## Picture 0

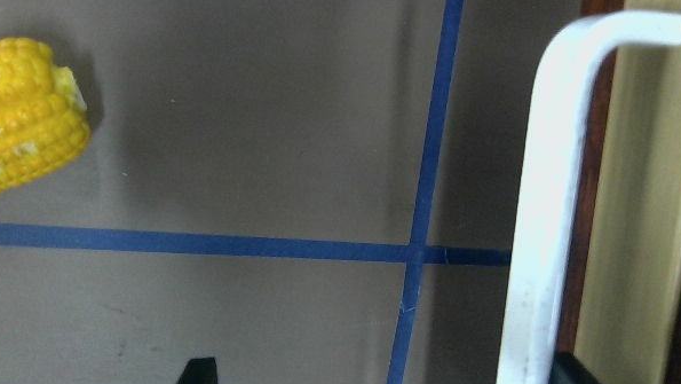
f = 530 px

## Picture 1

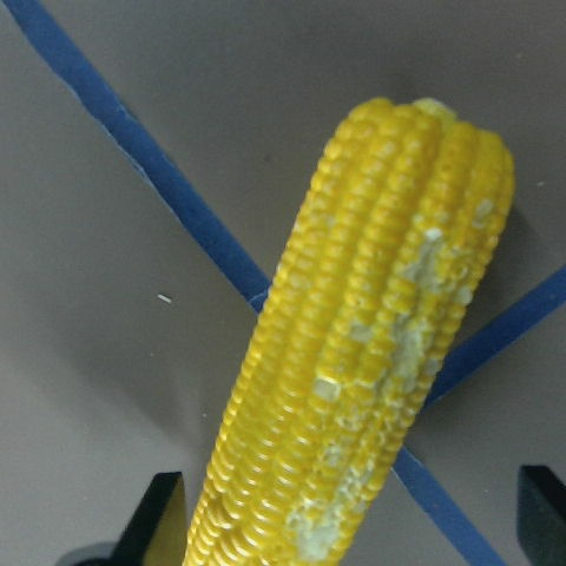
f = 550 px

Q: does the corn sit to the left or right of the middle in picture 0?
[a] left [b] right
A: [a] left
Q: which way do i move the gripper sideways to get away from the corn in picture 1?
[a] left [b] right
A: [a] left
